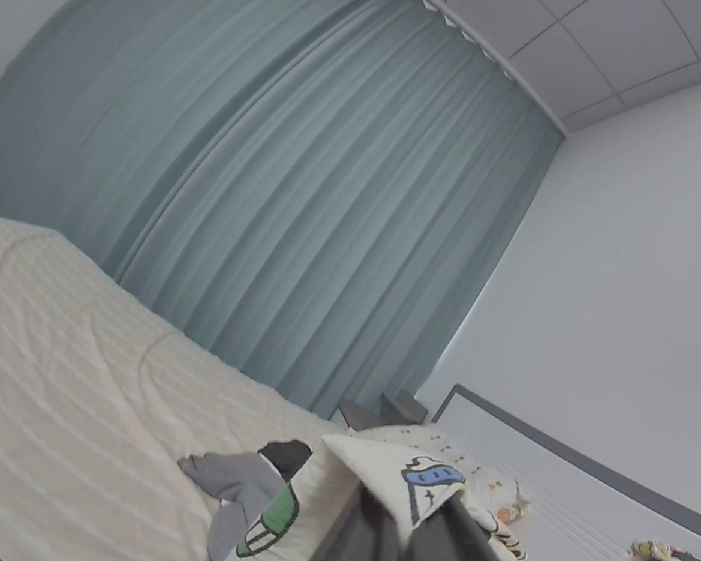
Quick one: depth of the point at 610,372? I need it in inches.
About 29 inches from the camera.
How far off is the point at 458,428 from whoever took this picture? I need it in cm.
118 centimeters.
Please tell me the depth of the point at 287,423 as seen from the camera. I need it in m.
Depth: 1.04 meters.
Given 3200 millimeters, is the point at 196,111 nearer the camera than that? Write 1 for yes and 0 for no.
1
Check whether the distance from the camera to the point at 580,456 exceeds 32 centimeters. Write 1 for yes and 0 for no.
1
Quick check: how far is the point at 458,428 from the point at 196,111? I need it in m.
The distance is about 1.97 meters.
